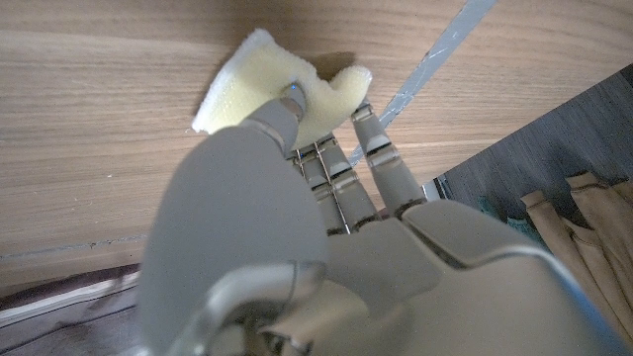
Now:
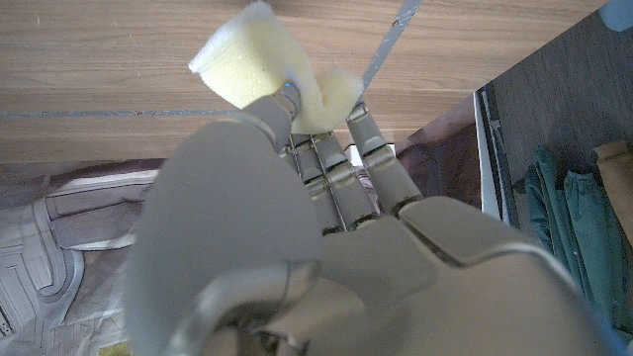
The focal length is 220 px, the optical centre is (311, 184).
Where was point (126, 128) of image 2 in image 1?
[75, 254]
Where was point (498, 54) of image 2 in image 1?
[429, 172]
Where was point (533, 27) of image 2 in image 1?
[449, 158]
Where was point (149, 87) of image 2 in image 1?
[108, 227]
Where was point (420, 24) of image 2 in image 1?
[364, 167]
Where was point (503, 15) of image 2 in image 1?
[425, 157]
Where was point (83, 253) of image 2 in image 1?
out of view
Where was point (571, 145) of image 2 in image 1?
[504, 196]
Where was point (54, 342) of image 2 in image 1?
out of view
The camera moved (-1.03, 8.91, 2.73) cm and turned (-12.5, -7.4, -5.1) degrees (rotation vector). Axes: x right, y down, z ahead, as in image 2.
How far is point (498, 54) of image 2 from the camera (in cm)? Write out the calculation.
In image 1: (429, 172)
Lens distortion: small, but non-square pixels can throw off triangulation
Depth by eye ~ 30.4 cm
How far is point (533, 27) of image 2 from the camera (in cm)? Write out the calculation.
In image 1: (449, 158)
Lens distortion: small, but non-square pixels can throw off triangulation
Depth by eye ~ 26.1 cm
